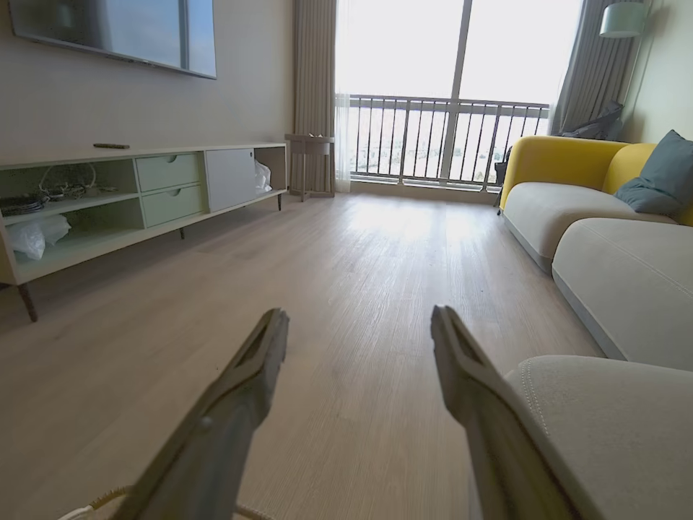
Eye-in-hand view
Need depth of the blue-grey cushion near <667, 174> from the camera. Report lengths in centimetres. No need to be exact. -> 135
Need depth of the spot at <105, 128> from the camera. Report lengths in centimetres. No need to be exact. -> 151
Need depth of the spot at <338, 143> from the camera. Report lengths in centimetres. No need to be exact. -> 313
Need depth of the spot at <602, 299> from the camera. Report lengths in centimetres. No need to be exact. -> 103
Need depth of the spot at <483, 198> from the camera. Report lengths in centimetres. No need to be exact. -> 308
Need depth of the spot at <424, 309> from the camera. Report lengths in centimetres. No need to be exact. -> 126
